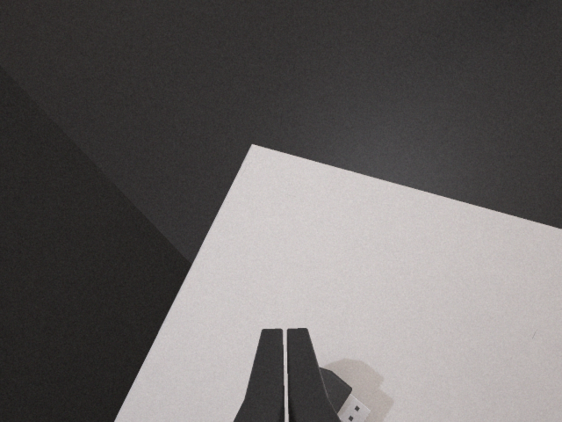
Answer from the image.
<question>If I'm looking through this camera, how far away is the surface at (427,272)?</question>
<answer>roughly 20.1cm</answer>
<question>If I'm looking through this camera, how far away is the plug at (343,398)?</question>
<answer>roughly 16.7cm</answer>
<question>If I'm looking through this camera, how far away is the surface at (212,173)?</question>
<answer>roughly 107.4cm</answer>
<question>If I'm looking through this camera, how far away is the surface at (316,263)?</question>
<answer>roughly 20.8cm</answer>
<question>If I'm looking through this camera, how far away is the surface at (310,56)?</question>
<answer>roughly 126.9cm</answer>
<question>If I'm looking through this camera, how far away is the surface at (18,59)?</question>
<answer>roughly 136.5cm</answer>
